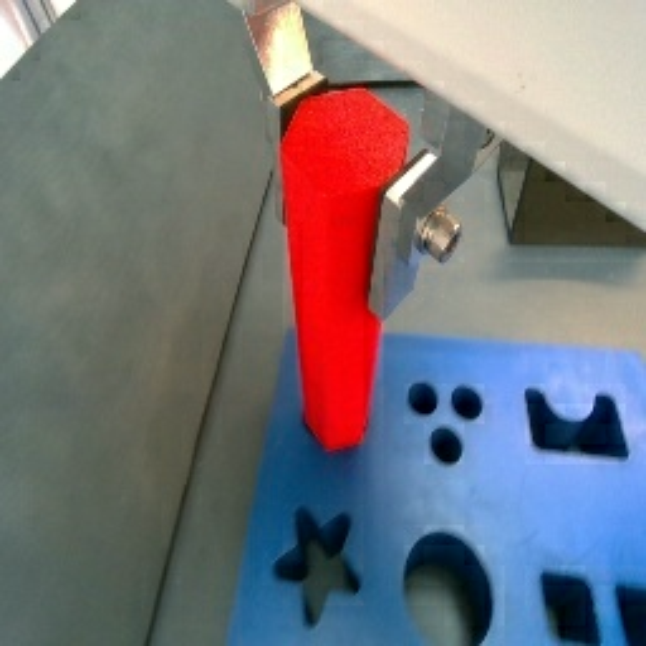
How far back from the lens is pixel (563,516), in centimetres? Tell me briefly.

Pixel (563,516) lies at roughly 20.5 centimetres from the camera.

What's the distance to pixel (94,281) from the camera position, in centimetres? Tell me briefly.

Relative to the camera, pixel (94,281) sits at a depth of 27.9 centimetres.

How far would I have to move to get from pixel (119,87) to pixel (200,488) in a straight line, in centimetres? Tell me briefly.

The segment joining pixel (119,87) and pixel (200,488) has a length of 26.4 centimetres.

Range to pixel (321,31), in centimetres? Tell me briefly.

From the viewpoint of this photo, pixel (321,31) is 52.8 centimetres away.

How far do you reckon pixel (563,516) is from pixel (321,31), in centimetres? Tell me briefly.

The Euclidean distance from pixel (563,516) to pixel (321,31) measures 50.8 centimetres.

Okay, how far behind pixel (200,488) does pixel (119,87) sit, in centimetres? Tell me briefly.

Pixel (119,87) is more remote from the camera than pixel (200,488) by 5.2 centimetres.

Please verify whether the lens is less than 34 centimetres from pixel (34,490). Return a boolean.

True

